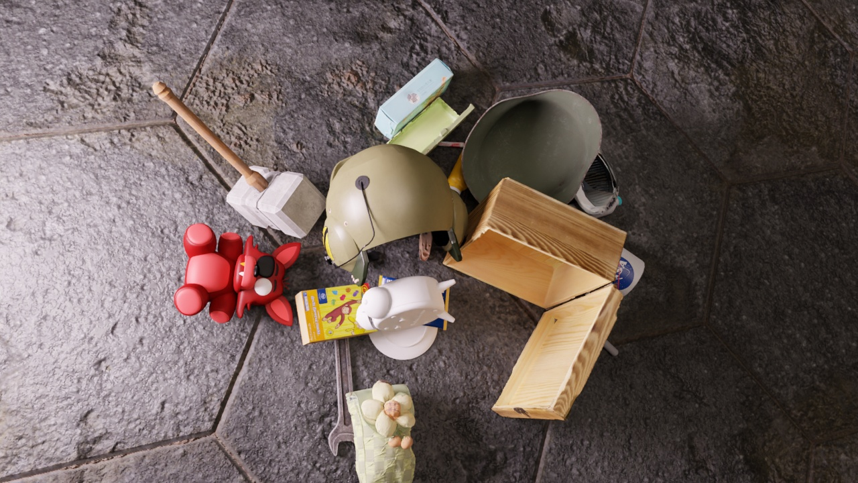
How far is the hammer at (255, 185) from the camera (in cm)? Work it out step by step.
Edges: (152, 88), (325, 203)
Physical size parallel to the image plane ≈ 33.6 cm
Size in the image = √((325 − 152)² + (203 − 88)²) = 208 px
Focal length ≈ 620 px
Depth = focal length × physical size ÷ size in the image = 620 × 33.6 ÷ 208 = 100.2 cm
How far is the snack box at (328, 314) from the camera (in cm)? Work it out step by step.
Edges: (295, 298), (369, 287)
Physical size parallel to the image plane ≈ 13.2 cm
Size in the image = √((369 − 295)² + (298 − 287)²) = 75 px
Depth = focal length × physical size ÷ size in the image = 620 × 13.2 ÷ 75 = 109.1 cm
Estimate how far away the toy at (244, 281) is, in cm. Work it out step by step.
Edges: (174, 294), (292, 313)
Physical size parallel to the image plane ≈ 20.7 cm
Size in the image = √((292 − 174)² + (313 − 294)²) = 120 px
Depth = focal length × physical size ÷ size in the image = 620 × 20.7 ÷ 120 = 107.0 cm
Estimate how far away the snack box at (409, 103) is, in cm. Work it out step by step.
Edges: (378, 129), (448, 67)
Physical size parallel to the image plane ≈ 18.9 cm
Size in the image = √((448 − 378)² + (129 − 67)²) = 94 px
Depth = focal length × physical size ÷ size in the image = 620 × 18.9 ÷ 94 = 124.7 cm
